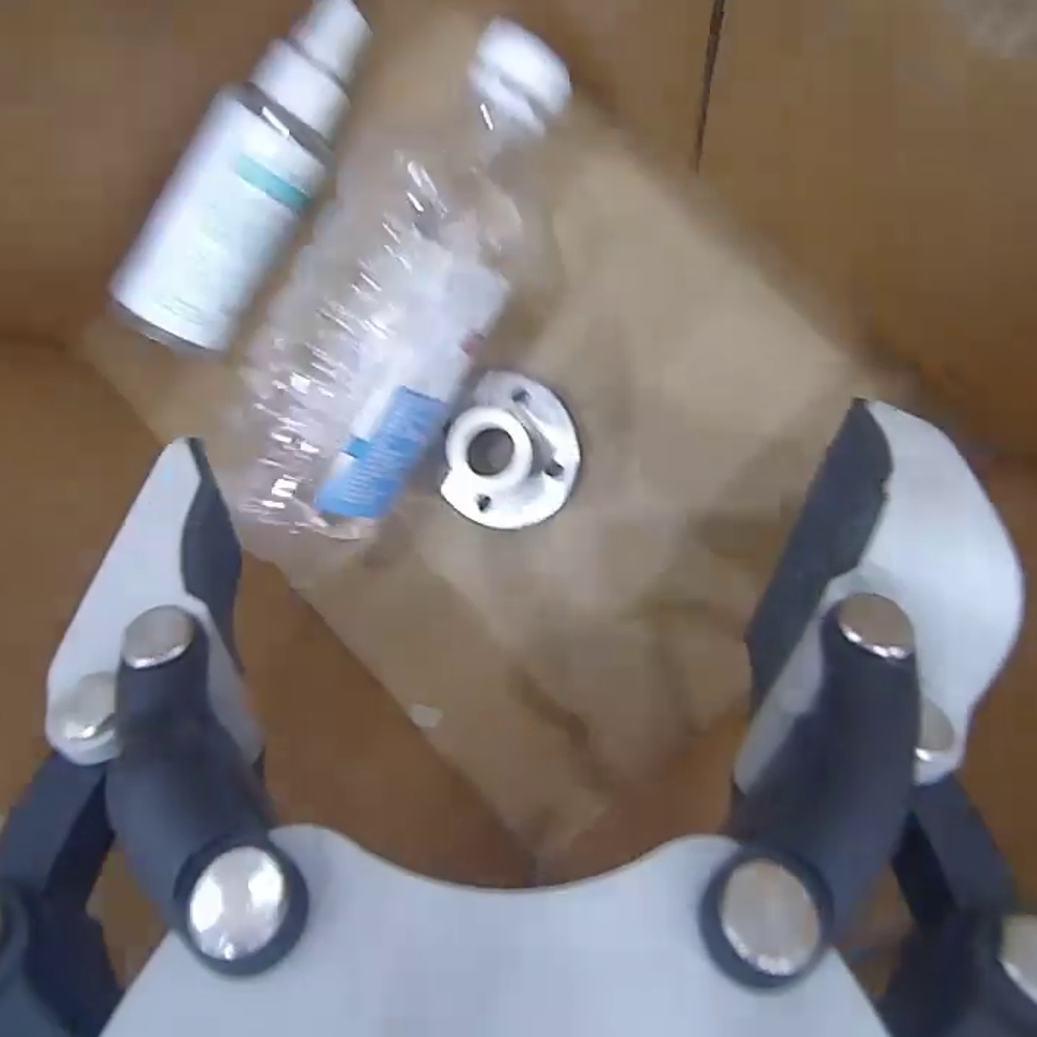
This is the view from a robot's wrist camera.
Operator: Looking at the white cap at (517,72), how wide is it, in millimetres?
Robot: 19
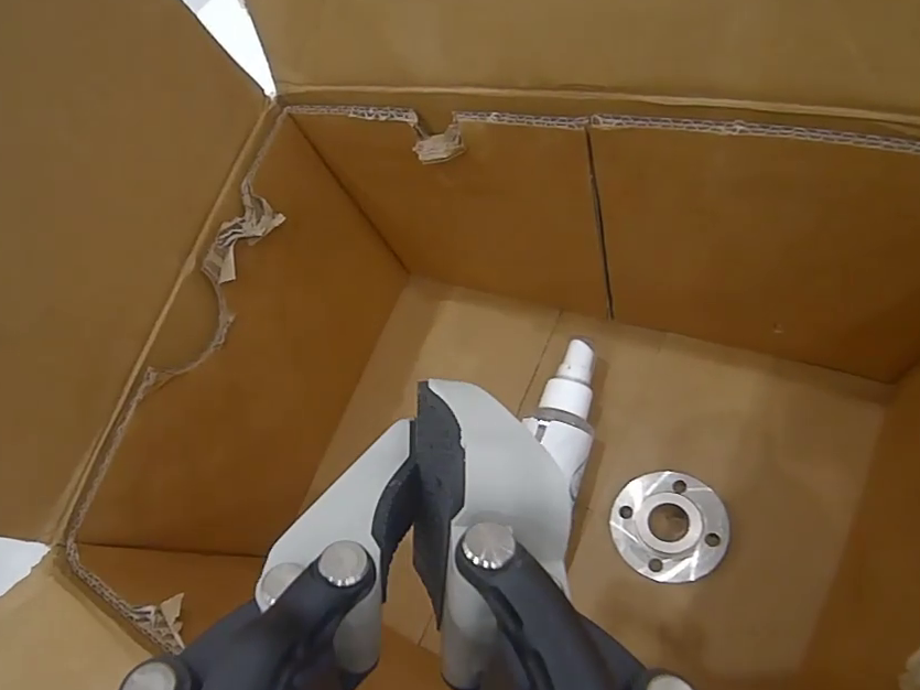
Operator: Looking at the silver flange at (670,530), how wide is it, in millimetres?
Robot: 57
